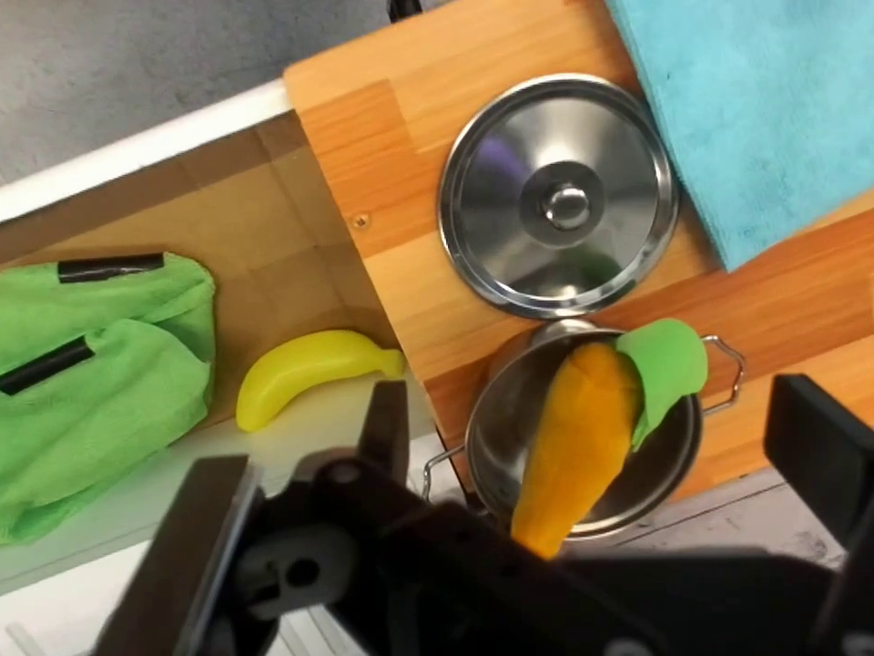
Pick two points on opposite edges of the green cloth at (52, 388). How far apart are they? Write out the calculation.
Actual size ≈ 13.5 cm
Edge pixels: (43, 264), (62, 522)
Size in the image = √((62 - 43)² + (522 - 264)²) = 259 px
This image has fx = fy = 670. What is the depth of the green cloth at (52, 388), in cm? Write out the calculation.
Depth = focal length · actual size / size in the image = 670 · 13.5 / 259 = 34.9 cm
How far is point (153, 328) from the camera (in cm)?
33.5
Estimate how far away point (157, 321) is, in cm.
34.7
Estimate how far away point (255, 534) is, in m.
0.106
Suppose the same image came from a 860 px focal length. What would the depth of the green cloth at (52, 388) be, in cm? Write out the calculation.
Depth = focal length · actual size / size in the image = 860 · 13.5 / 259 = 44.8 cm
